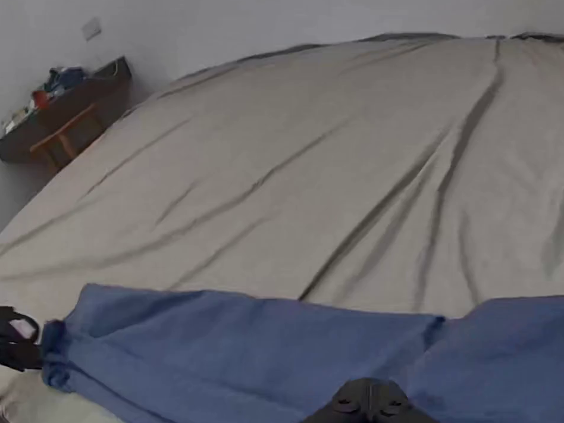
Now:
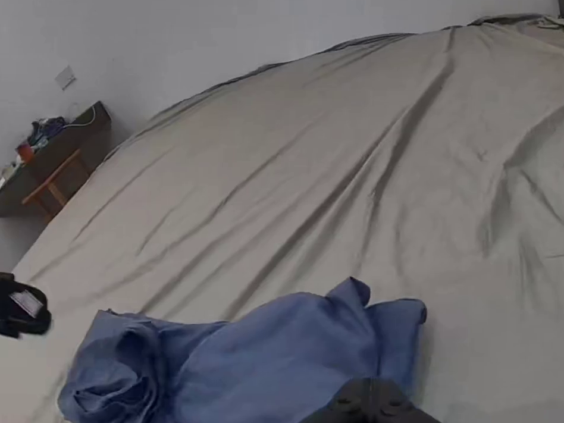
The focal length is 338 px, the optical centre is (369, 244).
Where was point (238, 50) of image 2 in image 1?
[275, 25]
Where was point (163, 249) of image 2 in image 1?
[192, 221]
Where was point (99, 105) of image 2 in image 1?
[122, 60]
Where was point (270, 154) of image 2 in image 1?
[315, 137]
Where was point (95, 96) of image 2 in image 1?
[119, 51]
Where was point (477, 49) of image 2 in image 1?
[524, 64]
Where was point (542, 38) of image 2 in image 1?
out of view
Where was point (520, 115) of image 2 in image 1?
out of view
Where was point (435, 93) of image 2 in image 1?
[488, 102]
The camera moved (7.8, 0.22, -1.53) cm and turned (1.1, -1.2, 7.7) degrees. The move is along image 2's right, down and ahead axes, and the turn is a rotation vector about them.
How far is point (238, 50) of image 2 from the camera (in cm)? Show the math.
Match in image 1: (275, 25)
Lens distortion: too large to triangulate
Depth by eye ≈ 123.9 cm
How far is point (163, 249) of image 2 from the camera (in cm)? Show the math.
Match in image 1: (192, 221)
Lens distortion: too large to triangulate
Depth by eye ≈ 49.9 cm
